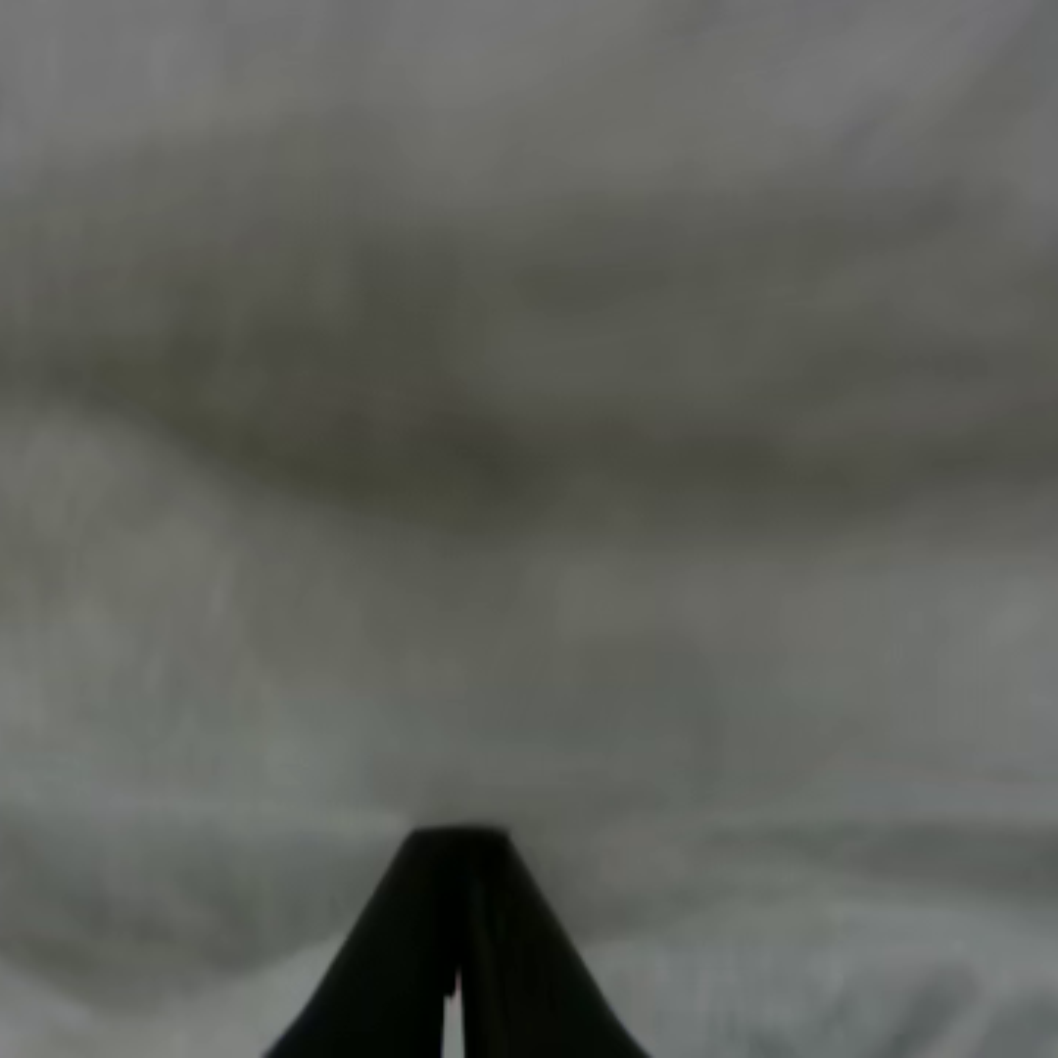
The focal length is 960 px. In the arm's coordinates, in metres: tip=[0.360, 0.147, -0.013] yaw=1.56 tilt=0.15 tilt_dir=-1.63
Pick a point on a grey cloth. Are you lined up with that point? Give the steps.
Grey cloth: pixel (639, 427)
Spot straight below the gripper: (471, 801)
Offset right in the image: about 0.016 m
Offset up in the image: about 0.042 m
Image right, in the arm's axes = (cos(yaw), sin(yaw)) = (cos(1.56), sin(1.56)) = (0.011, 1.000)
Image up, in the arm's axes = (-sin(yaw), cos(yaw)) = (-1.000, 0.011)
Move = offset right * image right + offset up * image up = 0.016 * (0.011, 1.000) + 0.042 * (-1.000, 0.011) = (-0.042, 0.016) m
Goal = tip + move = (0.360, 0.147) + (-0.042, 0.016) = (0.318, 0.163) m
Length of the move = sqrt((-0.042)^2 + 0.016^2) = 0.045 m
Lined up (within 0.02 m)? 0.045 >= 0.02, so no
